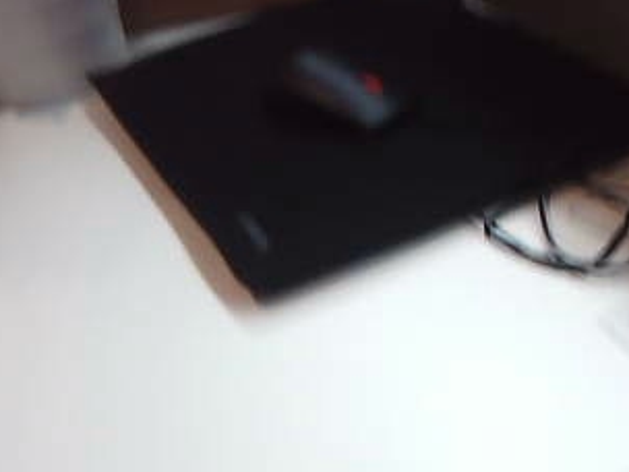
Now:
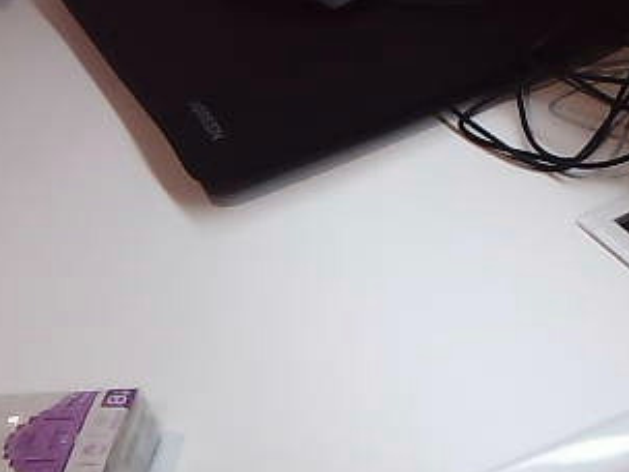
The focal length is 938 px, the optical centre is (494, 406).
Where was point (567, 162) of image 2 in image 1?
[586, 265]
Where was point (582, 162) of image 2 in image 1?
[600, 264]
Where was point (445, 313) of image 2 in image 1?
[478, 408]
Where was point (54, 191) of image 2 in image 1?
[113, 297]
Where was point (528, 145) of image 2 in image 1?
[550, 249]
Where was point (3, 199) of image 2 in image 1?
[66, 305]
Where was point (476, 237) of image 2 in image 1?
[504, 336]
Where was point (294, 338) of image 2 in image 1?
[338, 433]
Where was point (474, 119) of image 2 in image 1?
[500, 224]
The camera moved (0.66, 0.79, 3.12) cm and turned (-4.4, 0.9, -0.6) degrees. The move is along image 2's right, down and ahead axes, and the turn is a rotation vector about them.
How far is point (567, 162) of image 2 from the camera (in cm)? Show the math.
Match in image 1: (586, 265)
Lens distortion: small
Corrected for the turn = (586, 265) rotated by (4.4, -0.9, 0.6) degrees = (574, 192)
Shift in y = 192 - 162 = 30 px
Pixels from centre = 192 - 406 = -214 px
Depth = (focal length * move down - pixels from centre * move ahead) / shift = (938 * 0.79 - (-214) * 3.12) / 30 = (741.02 - (-667.68)) / 30 = 1408.7 / 30 = 47.0 cm
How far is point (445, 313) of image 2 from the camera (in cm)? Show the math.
Match in image 1: (478, 408)
Lens distortion: small
Corrected for the turn = (478, 408) rotated by (4.4, -0.9, 0.6) degrees = (464, 336)
Shift in y = 336 - 313 = 23 px
Pixels from centre = 336 - 406 = -70 px
Depth = (focal length * move down - pixels from centre * move ahead) / shift = (938 * 0.79 - (-70) * 3.12) / 23 = (741.02 - (-218.4)) / 23 = 959.42 / 23 = 41.7 cm
